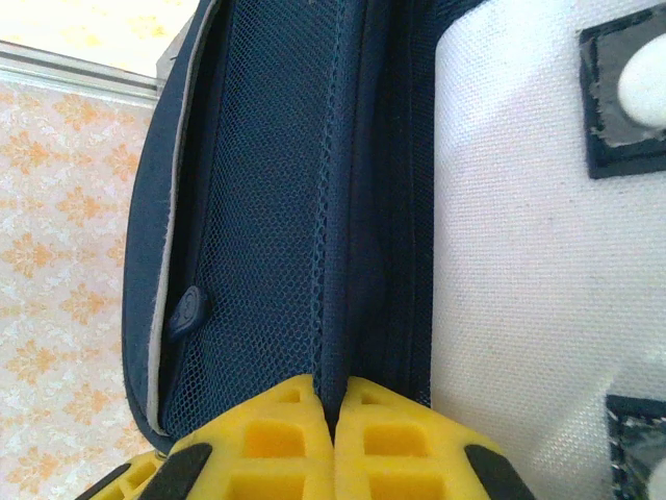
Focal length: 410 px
### pixel <337, 190> or pixel <74, 315> nearer to camera
pixel <337, 190>

### Where along the depth axis is pixel <238, 345>, counting from the camera?
12.5 centimeters

### Who's closer to the camera, pixel <9, 268> or pixel <278, 194>?
pixel <278, 194>

### pixel <462, 429> vs pixel <257, 246>, which is further away
pixel <257, 246>

### How far does pixel <337, 190> sit from pixel <278, 194>?
3.7 centimeters

